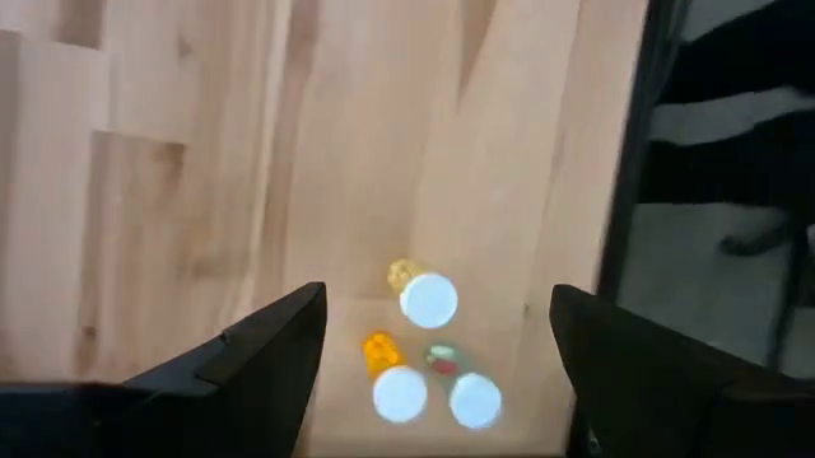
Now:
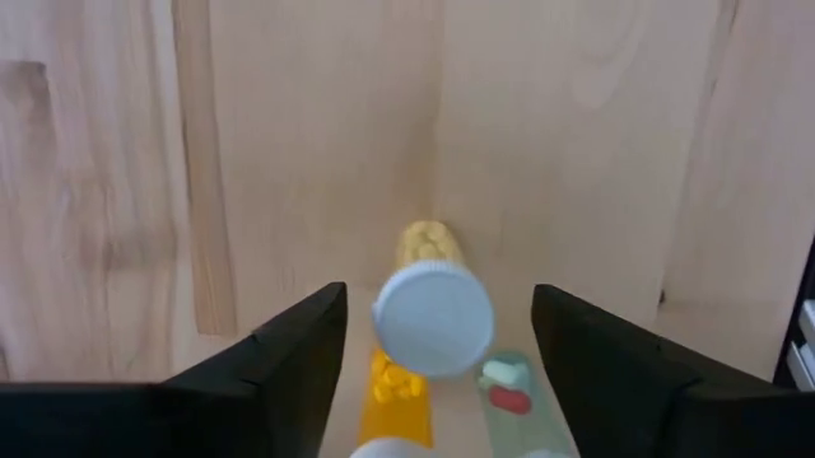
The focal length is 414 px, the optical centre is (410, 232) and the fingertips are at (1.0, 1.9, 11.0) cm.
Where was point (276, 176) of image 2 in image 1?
[321, 227]
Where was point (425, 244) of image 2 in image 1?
[403, 272]
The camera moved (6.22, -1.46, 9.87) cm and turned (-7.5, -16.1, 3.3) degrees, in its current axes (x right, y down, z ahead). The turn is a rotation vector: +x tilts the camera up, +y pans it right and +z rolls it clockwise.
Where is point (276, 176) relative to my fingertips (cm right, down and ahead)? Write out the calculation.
Same point in image 1: (321, 227)
Lens distortion: small
Without the rotation = (321, 227) rotated by (7.5, 16.1, -3.3) degrees = (437, 174)
Parallax in x = 437 - 276 = 161 px
Pixels from centre = 437 - 410 = 27 px
Depth = (focal length × move right - pixels from centre × move ahead) / parallax = (414 × 6.22 - 27 × 9.87) / 161 = (2575.08 - 266.49) / 161 = 2308.59 / 161 = 14.3 cm
Right of the camera = (x - centre x) × depth / focal length = (276 - 410) × 14.3 / 414 = -4.6 cm
Down from the camera = (y - centre y) × depth / focal length = (176 - 232) × 14.3 / 414 = -1.9 cm
Offset = (right, down, depth) - fingertips = (-4.6, -1.9, 14.3) - (1.0, 1.9, 11.0) = (-5.6, -3.8, 3.3) cm
Between the fingers? no
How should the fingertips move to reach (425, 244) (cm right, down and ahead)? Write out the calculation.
Same point in image 1: (403, 272)
Lens distortion: small
Without the rotation = (403, 272) rotated by (7.5, 16.1, -3.3) degrees = (523, 215)
Parallax in x = 523 - 425 = 98 px
Pixels from centre = 523 - 410 = 113 px
Depth = (focal length × move right - pixels from centre × move ahead) / parallax = (414 × 6.22 - 113 × 9.87) / 98 = (2575.08 - 1115.31) / 98 = 1459.77 / 98 = 14.9 cm
Right of the camera = (x - centre x) × depth / focal length = (425 - 410) × 14.9 / 414 = 0.5 cm
Down from the camera = (y - centre y) × depth / focal length = (244 - 232) × 14.9 / 414 = 0.4 cm
Offset = (right, down, depth) - fingertips = (0.5, 0.4, 14.9) - (1.0, 1.9, 11.0) = (-0.5, -1.5, 3.9) cm
Between the fingers? no
